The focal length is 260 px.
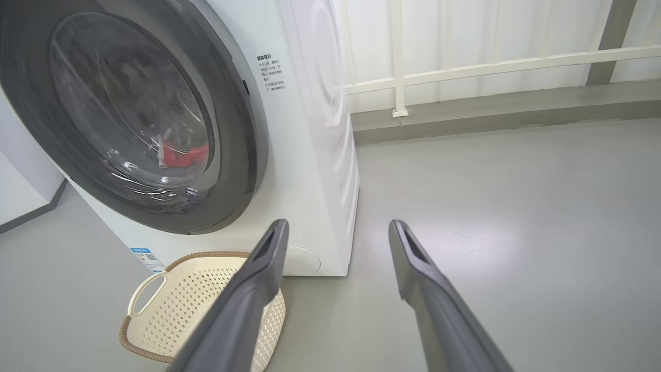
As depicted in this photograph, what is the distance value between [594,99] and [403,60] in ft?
2.699

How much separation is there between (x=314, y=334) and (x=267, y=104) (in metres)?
0.472

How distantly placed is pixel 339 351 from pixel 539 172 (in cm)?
85.4

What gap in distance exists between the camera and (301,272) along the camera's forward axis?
63.6cm

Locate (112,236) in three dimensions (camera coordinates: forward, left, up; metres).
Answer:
(1.041, 0.906, -0.124)

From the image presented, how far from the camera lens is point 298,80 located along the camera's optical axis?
359 mm

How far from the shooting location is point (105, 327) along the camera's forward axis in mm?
675

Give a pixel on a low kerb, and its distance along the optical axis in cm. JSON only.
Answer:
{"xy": [490, 104], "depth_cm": 117.6}

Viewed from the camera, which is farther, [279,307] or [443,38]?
[443,38]

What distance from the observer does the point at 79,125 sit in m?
0.478

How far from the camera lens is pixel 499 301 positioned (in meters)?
0.527

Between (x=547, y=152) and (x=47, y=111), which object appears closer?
(x=47, y=111)

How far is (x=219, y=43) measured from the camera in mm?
317

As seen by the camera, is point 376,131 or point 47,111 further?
point 376,131

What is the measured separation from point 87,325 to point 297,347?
2.097 feet

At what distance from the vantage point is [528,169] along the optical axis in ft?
2.784

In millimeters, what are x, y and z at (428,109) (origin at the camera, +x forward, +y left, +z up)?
(1276, -501, 493)

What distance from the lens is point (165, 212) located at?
1.717ft
